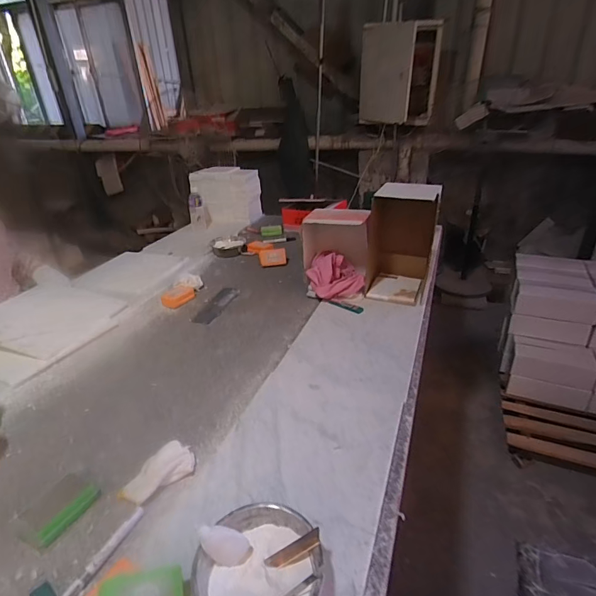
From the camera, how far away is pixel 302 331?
3.481ft

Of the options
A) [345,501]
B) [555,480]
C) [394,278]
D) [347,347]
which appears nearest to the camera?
[345,501]

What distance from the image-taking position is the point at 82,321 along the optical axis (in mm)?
1098

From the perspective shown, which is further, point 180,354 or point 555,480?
point 555,480

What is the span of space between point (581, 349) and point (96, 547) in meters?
1.942

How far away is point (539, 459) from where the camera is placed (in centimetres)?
155.8

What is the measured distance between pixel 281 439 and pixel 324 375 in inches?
8.18

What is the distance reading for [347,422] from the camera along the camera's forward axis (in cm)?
76.8

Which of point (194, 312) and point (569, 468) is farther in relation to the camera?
point (569, 468)

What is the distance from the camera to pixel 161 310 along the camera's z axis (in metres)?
1.183

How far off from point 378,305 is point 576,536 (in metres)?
1.058

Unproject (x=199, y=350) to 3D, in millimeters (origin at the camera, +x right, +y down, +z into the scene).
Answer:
(-254, 136, 1013)

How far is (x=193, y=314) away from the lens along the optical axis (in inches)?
46.47

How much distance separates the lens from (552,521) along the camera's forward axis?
136.5cm

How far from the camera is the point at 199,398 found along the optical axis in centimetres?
84.2

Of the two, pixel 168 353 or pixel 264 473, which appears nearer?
pixel 264 473

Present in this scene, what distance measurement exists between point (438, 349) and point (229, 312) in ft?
3.588

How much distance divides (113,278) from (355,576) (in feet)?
3.714

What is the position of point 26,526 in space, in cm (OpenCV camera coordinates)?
(-41.8, 35.3, 60.4)

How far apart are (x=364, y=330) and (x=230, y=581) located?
2.192 ft

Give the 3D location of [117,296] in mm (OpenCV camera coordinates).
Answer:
(-560, -5, 1217)

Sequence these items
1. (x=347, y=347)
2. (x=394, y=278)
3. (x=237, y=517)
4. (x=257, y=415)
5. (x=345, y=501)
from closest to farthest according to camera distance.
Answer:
1. (x=237, y=517)
2. (x=345, y=501)
3. (x=257, y=415)
4. (x=347, y=347)
5. (x=394, y=278)

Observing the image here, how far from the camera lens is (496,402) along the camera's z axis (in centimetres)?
177.7
